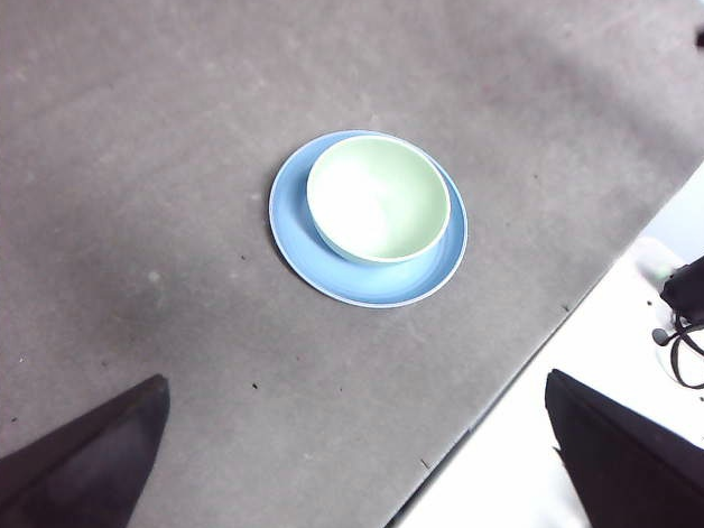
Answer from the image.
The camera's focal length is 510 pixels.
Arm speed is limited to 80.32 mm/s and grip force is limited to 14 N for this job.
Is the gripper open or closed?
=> The gripper is open.
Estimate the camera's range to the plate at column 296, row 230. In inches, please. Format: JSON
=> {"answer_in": 19.9}
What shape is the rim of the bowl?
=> Round
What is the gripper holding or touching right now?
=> The gripper isn't holding or touching anything.
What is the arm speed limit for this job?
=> The arm speed limit is 80.32 mm/s.
